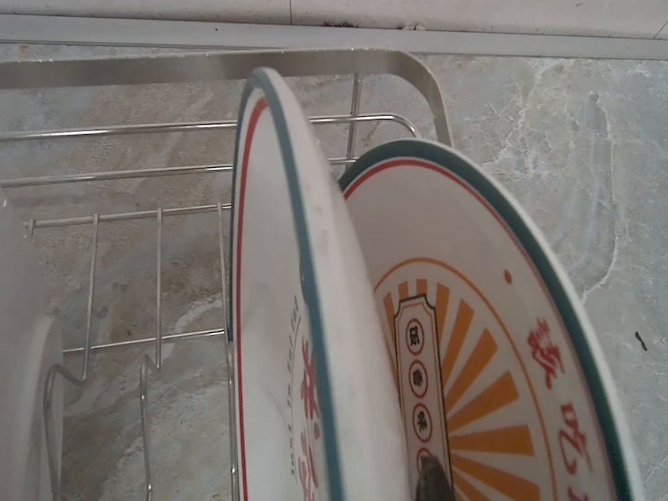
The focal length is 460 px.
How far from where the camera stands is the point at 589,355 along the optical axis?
0.08 m

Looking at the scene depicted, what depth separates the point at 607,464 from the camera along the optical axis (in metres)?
0.08

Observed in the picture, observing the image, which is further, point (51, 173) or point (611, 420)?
point (51, 173)

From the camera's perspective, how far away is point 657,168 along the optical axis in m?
0.30

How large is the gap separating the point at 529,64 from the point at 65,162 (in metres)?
0.31

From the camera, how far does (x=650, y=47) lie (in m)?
0.35

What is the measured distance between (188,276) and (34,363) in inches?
5.24

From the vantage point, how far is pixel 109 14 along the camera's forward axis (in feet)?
1.11

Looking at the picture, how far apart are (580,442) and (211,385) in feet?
0.65

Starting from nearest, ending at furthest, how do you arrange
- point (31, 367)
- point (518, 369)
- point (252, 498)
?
point (518, 369), point (31, 367), point (252, 498)

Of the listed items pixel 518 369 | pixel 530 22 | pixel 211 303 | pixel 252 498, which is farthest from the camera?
pixel 530 22

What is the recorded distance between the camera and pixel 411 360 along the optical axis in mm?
158

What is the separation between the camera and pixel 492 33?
0.34 meters

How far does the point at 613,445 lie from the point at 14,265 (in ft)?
0.48

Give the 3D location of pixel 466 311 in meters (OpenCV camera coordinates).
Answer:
(0.039, 0.017, 0.131)

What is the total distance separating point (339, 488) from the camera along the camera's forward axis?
2.44 inches

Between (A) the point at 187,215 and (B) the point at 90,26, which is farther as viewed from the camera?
(B) the point at 90,26

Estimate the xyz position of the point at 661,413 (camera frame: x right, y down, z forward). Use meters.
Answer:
(0.192, 0.089, 0.256)

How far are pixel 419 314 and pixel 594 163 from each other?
0.745 ft

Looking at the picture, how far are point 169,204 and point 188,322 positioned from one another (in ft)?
0.22

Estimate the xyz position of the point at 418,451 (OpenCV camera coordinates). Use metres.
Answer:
(0.028, 0.061, 0.152)

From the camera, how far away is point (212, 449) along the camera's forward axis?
24.2cm

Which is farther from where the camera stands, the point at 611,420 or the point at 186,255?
the point at 186,255
